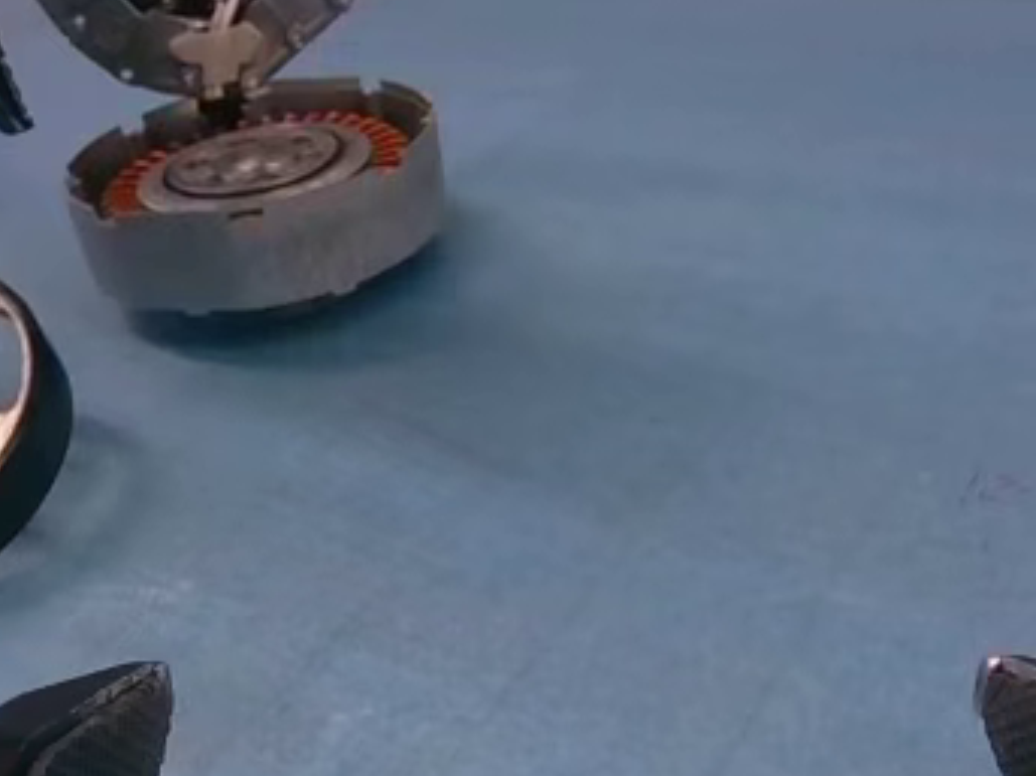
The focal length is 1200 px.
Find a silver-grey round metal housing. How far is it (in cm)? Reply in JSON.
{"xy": [318, 237], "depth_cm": 28.0}
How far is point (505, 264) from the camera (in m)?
0.31
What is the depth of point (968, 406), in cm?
23.6
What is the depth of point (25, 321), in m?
0.25
